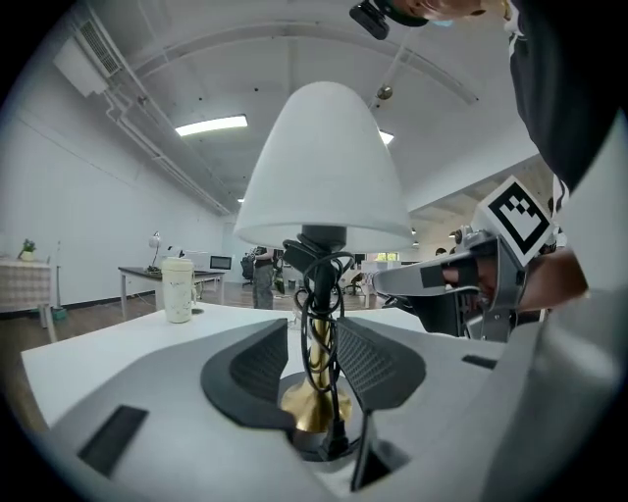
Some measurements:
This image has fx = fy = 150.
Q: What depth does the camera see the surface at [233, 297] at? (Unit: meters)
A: About 3.215 meters
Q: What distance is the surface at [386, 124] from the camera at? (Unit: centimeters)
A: About 216.7 centimeters
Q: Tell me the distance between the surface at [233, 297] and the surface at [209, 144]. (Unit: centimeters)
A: About 369.5 centimeters
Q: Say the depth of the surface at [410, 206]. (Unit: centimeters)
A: About 298.7 centimeters
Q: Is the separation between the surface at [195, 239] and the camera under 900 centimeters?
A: Yes
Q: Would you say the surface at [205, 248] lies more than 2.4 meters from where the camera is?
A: Yes
